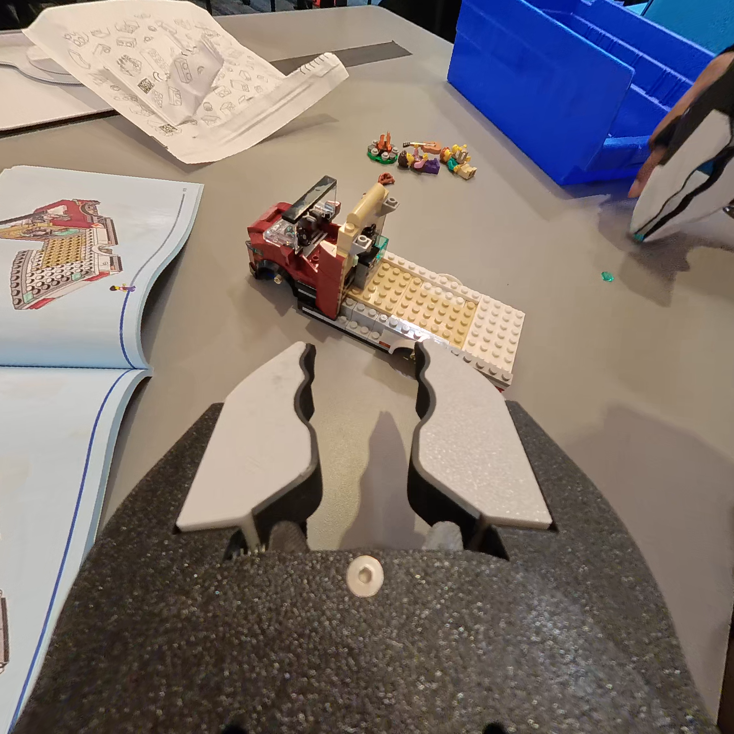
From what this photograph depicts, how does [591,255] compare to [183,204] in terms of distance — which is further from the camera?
[591,255]

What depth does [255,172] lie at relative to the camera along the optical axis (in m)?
0.276

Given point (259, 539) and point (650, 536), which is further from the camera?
point (650, 536)

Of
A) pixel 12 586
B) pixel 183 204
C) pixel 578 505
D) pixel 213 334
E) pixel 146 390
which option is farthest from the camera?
pixel 183 204

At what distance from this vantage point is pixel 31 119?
0.832 feet

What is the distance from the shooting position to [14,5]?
92.8 centimetres

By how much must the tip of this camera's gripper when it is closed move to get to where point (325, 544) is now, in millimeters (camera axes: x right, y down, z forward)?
(-19, 94, 2)

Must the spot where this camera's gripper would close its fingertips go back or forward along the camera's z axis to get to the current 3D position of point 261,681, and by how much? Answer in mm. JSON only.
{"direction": "back", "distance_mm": 105}

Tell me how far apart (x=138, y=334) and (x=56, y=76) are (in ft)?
1.062

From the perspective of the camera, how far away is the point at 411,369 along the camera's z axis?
202 mm

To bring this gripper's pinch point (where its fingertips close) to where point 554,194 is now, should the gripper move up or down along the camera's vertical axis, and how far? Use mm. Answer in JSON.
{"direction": "up", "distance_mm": 183}

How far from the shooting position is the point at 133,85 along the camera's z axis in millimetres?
272

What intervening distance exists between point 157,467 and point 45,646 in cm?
11.0

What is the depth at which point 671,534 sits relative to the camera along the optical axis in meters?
0.176

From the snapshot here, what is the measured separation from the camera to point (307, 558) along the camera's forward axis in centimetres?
5.2

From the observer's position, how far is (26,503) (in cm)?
12.5

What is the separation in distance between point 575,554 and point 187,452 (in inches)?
3.37

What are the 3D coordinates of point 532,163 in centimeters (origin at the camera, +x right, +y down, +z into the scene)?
(20.0, -24.5, 37.2)

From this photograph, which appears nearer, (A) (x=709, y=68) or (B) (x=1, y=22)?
(A) (x=709, y=68)

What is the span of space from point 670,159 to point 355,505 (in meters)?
0.379

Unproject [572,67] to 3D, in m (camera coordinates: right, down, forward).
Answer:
(0.200, -0.292, 0.300)

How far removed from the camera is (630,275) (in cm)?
29.3

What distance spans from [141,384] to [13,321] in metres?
0.058

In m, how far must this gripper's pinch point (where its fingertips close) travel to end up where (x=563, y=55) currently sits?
0.390

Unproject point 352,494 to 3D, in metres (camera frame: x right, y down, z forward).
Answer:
(-0.008, 0.066, 0.159)

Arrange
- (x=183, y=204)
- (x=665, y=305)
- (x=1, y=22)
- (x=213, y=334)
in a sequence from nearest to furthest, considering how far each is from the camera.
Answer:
1. (x=213, y=334)
2. (x=183, y=204)
3. (x=665, y=305)
4. (x=1, y=22)

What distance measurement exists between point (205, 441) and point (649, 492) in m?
0.245
